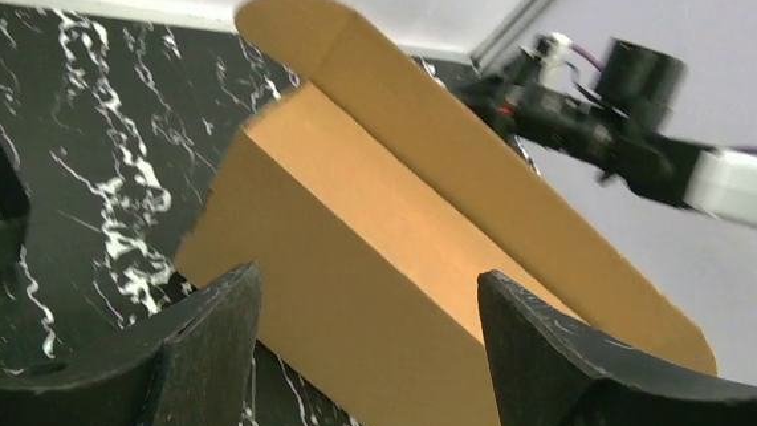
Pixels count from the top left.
The left-right offset of the box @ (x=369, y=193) with respect to the end effector is 4 millimeters to the left.
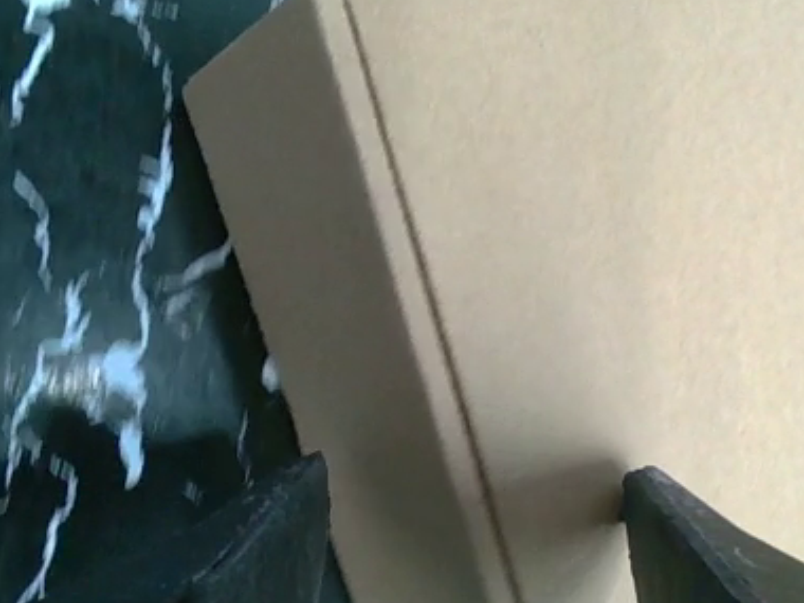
The left-right offset of the cardboard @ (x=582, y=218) with respect to the end effector is 18 millimeters to the right.
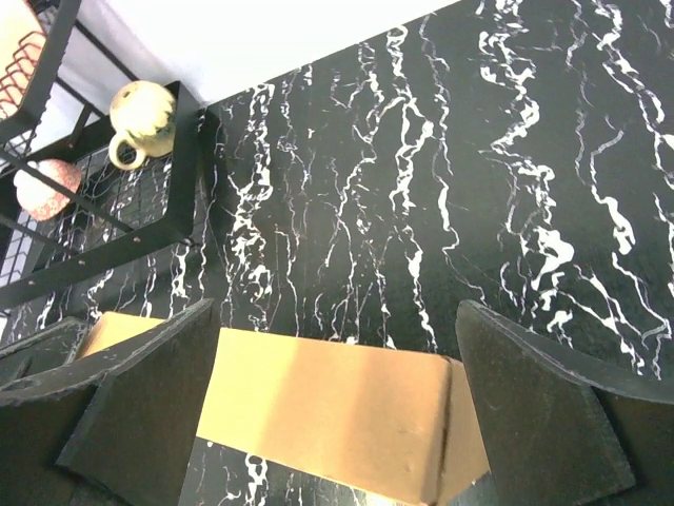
The left-right offset of the cardboard @ (x=377, y=421) with respect to the end effector is 17 millimeters to the right.
